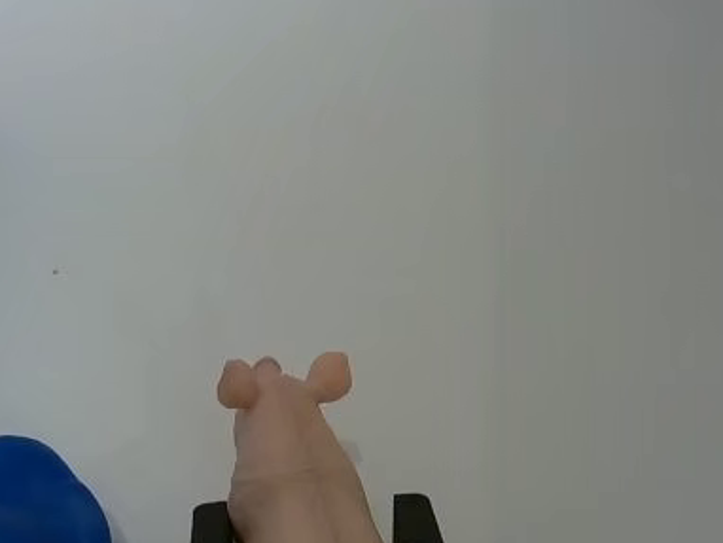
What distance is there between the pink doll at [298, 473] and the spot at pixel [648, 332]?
14.2 centimetres

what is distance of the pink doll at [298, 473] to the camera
15.8 centimetres

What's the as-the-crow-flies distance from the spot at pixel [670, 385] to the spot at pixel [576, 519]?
5.9 centimetres

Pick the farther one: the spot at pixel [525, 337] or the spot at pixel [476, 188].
the spot at pixel [476, 188]

